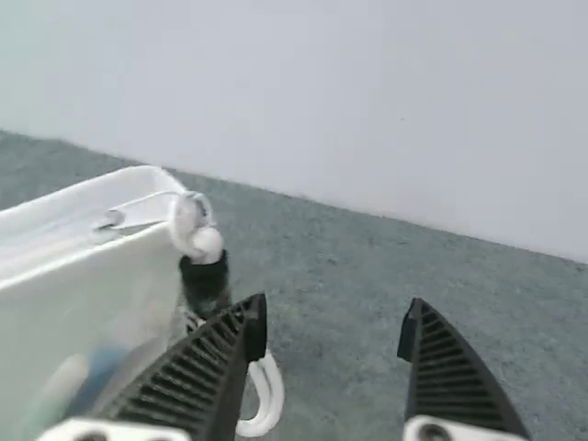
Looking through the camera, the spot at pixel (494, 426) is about 7.1cm away.
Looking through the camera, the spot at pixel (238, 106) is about 48.9cm away.
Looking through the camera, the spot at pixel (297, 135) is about 50.0cm away.
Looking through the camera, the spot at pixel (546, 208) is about 49.6cm away.
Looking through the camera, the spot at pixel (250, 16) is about 42.4cm away.
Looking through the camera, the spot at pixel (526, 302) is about 41.1cm away.
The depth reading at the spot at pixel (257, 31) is 43.2cm.
